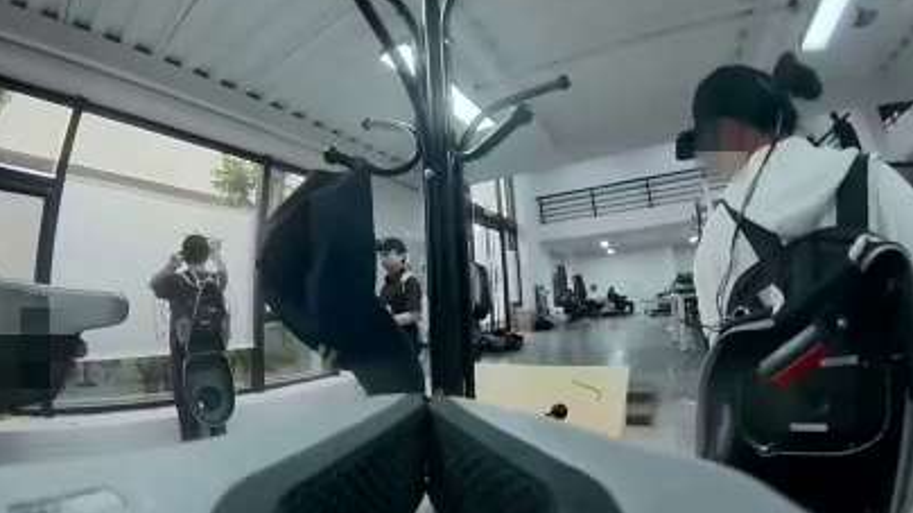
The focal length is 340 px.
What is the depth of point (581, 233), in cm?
486.0
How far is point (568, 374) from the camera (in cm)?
167.5
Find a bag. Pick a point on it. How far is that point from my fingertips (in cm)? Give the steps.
Where the fingertips would meet: at (411, 387), depth ~ 10.7 cm
Bag: at (326, 281), depth ~ 30.2 cm
Ahead = object depth - fingertip depth = 30.2 - 10.7 = 19.5 cm
Right of the fingertips ~ -9.0 cm
Down from the fingertips ~ -0.4 cm
Distance = sqrt(ahead**2 + right**2 + down**2) = sqrt(19.5**2 + (-9.0)**2 + (-0.4)**2) = 21.5 cm
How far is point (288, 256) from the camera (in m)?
0.31
